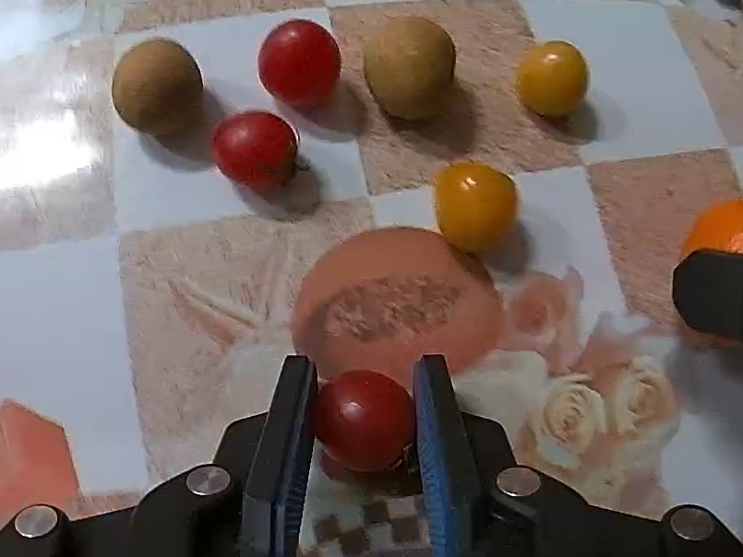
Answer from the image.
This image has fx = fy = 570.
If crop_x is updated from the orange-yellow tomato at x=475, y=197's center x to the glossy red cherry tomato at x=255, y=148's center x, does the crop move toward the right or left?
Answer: Left
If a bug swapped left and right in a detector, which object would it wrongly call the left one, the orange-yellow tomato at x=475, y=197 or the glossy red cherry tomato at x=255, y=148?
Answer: The orange-yellow tomato
